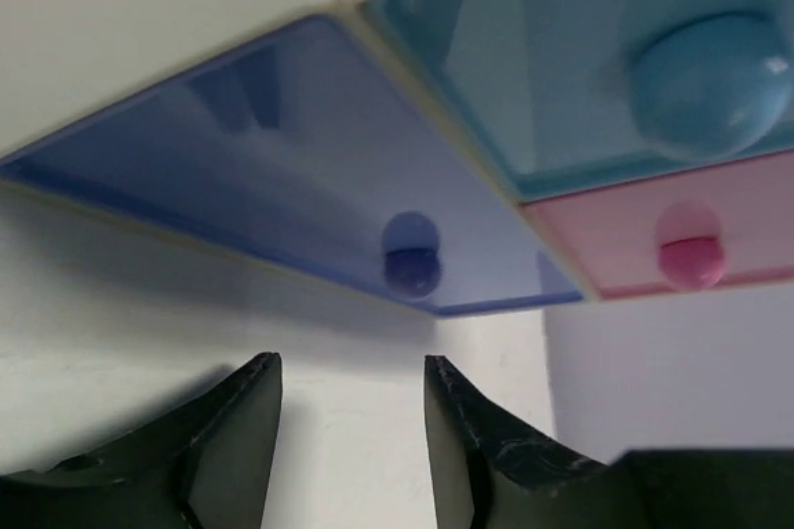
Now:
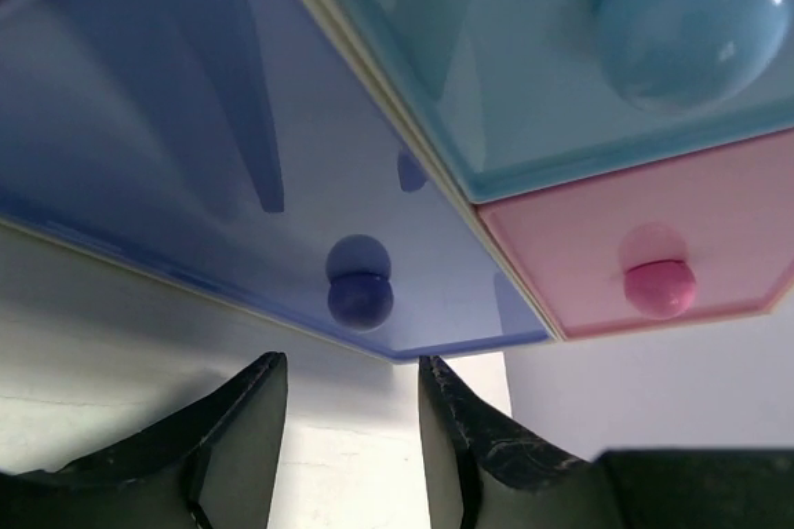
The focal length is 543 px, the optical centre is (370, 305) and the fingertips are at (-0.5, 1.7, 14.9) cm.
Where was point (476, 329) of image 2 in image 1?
[518, 289]
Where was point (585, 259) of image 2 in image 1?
[619, 242]
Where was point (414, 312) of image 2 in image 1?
[461, 274]
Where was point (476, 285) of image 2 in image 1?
[520, 253]
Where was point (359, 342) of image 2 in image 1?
[407, 303]
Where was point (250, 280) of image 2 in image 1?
[302, 247]
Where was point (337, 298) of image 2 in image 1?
[390, 270]
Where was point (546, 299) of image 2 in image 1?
[584, 269]
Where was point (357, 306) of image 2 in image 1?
[409, 278]
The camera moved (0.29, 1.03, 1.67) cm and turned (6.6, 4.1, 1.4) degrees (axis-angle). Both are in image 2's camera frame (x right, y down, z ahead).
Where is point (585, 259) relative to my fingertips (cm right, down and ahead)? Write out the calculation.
In image 1: (619, 242)
Lens distortion: small
Without the rotation = (619, 242) rotated by (-6.6, -4.1, -1.4) degrees = (571, 300)
Disparity in y = 300 - 259 = 41 px
Pixels from centre = 300 - 305 = -5 px
Depth = (focal length * move down - pixels from centre * move ahead) / disparity = (543 * 1.03 - (-5) * 1.67) / 41 = (559.29 - (-8.35)) / 41 = 567.64 / 41 = 13.8 cm
Right of the camera = (x - centre x) * depth / focal length = (585 - 370) * 13.8 / 543 = 5.5 cm
Down from the camera = (y - centre y) * depth / focal length = (259 - 305) * 13.8 / 543 = -1.2 cm
Offset = (right, down, depth) - fingertips = (5.5, -1.2, 13.8) - (-0.5, 1.7, 14.9) = (6.0, -2.9, -1.1) cm
Between the fingers? no
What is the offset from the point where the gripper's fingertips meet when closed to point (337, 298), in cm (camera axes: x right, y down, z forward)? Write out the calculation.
In image 1: (390, 270)
Lens distortion: small
Without the rotation = (390, 270) rotated by (-6.6, -4.1, -1.4) degrees = (351, 333)
Disparity in y = 333 - 298 = 35 px
Pixels from centre = 333 - 305 = 28 px
Depth = (focal length * move down - pixels from centre * move ahead) / disparity = (543 * 1.03 - 28 * 1.67) / 35 = (559.29 - 46.76) / 35 = 512.53 / 35 = 14.6 cm
Right of the camera = (x - centre x) * depth / focal length = (337 - 370) * 14.6 / 543 = -0.9 cm
Down from the camera = (y - centre y) * depth / focal length = (298 - 305) * 14.6 / 543 = -0.2 cm
Offset = (right, down, depth) - fingertips = (-0.9, -0.2, 14.6) - (-0.5, 1.7, 14.9) = (-0.4, -1.9, -0.3) cm
Between the fingers? maybe
